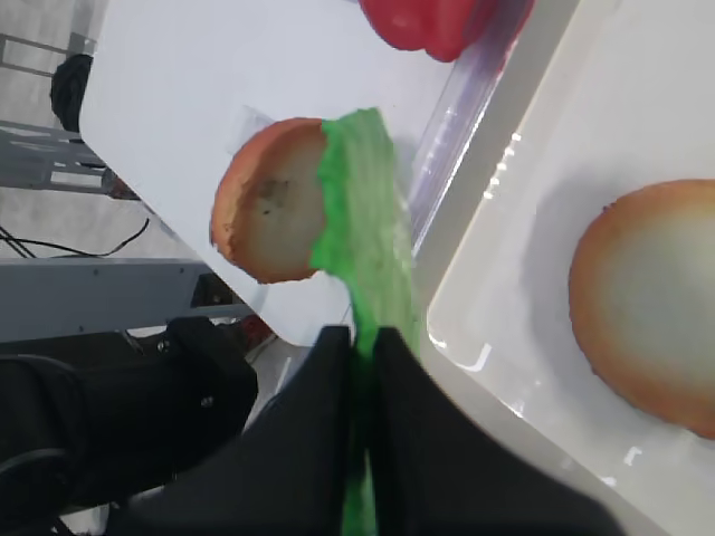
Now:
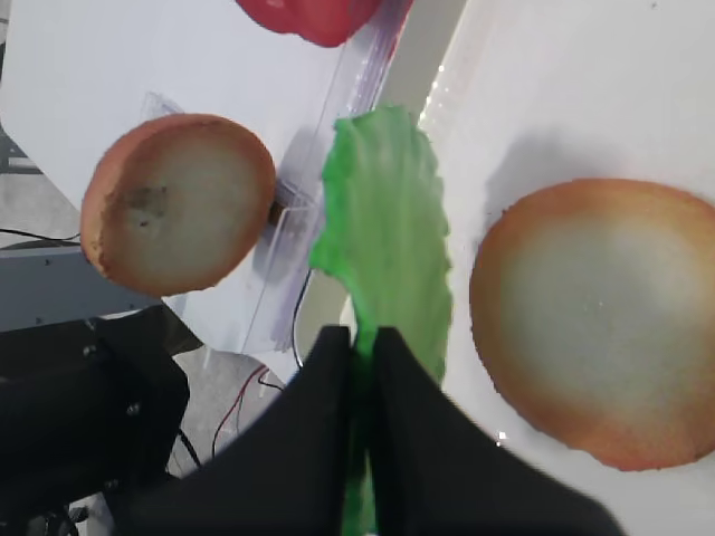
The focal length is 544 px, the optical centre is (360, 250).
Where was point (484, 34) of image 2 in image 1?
[583, 56]
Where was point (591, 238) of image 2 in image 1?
[691, 231]
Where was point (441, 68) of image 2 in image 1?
[540, 86]
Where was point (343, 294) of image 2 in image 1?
[432, 288]
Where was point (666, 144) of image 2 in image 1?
out of view
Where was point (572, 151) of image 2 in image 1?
[667, 158]
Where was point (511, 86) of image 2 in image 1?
[608, 102]
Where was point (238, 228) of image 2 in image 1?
hidden
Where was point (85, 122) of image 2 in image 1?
[172, 132]
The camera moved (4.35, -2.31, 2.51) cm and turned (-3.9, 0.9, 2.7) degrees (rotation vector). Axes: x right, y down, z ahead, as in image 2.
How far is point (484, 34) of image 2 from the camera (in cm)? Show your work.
Same point in image 1: (583, 56)
Lens distortion: small
Without the rotation = (583, 56) rotated by (3.9, -0.9, -2.7) degrees = (569, 4)
Disparity in x = 569 - 484 = 85 px
Pixels from centre = 569 - 360 = 209 px
Depth = (focal length * move right - pixels from centre * move ahead) / disparity = (544 * 4.35 - 209 * 2.51) / 85 = (2366.4 - 524.59) / 85 = 1841.81 / 85 = 21.7 cm
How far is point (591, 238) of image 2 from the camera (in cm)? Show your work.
Same point in image 1: (691, 231)
Lens distortion: small
Without the rotation = (691, 231) rotated by (3.9, -0.9, -2.7) degrees = (679, 179)
Disparity in x = 679 - 591 = 88 px
Pixels from centre = 679 - 360 = 319 px
Depth = (focal length * move right - pixels from centre * move ahead) / disparity = (544 * 4.35 - 319 * 2.51) / 88 = (2366.4 - 800.69) / 88 = 1565.71 / 88 = 17.8 cm
